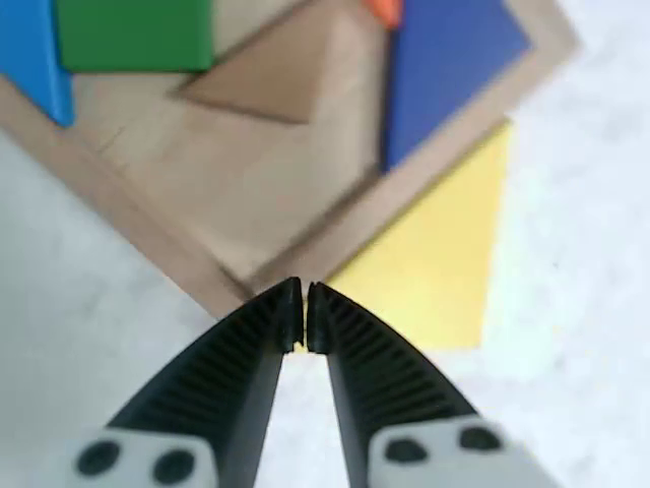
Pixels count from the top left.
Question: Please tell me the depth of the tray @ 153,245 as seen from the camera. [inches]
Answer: 5.2 inches or so.

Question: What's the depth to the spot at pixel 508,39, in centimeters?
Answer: Depth: 12.1 centimeters.

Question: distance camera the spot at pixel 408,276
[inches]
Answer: Around 5.4 inches.

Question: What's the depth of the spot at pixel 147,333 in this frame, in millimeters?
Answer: Close to 143 millimeters.

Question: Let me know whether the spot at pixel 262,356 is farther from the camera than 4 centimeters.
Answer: Yep

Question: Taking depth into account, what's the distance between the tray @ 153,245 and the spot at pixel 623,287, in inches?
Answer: Looks like 5.7 inches.

